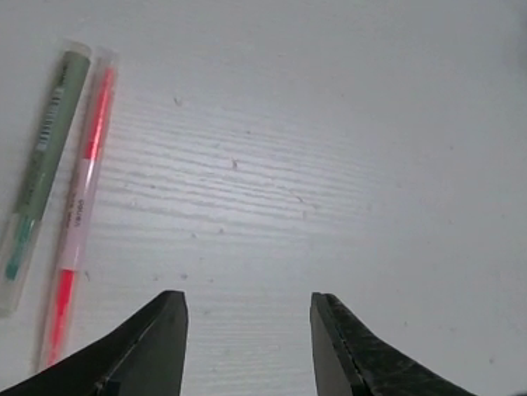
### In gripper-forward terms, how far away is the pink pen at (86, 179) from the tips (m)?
0.093 m.

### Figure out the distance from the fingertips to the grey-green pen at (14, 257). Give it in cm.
About 12.4 cm straight-line.

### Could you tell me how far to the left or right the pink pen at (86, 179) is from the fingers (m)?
About 0.074 m left.

